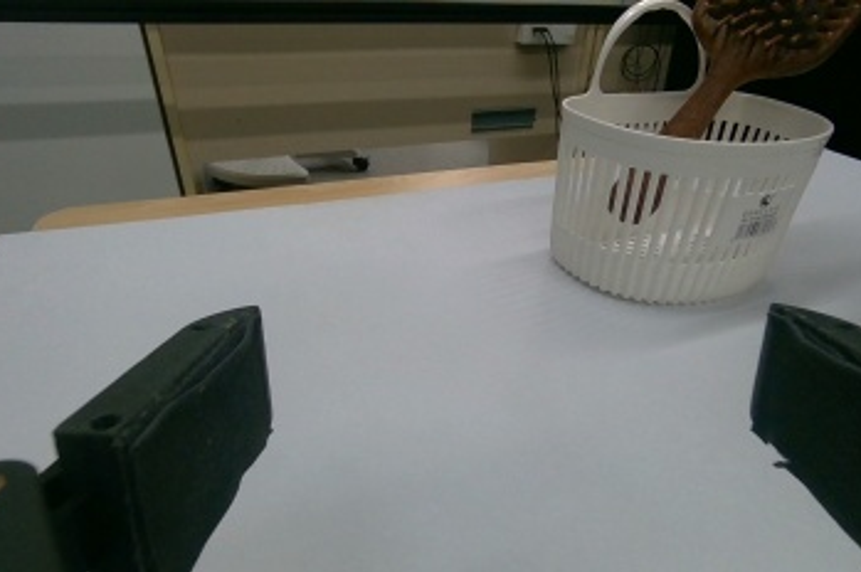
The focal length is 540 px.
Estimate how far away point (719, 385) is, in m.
0.261
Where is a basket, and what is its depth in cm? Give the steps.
Pixel: (674, 205)
Endpoints: (563, 108), (788, 220)
Size in pixels = √((788 - 563)² + (220 - 108)²) = 251 px
True size ≈ 14.3 cm
Distance = focal length × true size / size in pixels = 540 × 14.3 / 251 = 30.8 cm
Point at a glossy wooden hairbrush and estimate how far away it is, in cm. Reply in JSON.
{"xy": [766, 38], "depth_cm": 30.2}
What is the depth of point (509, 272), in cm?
34.6
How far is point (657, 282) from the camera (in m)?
0.307
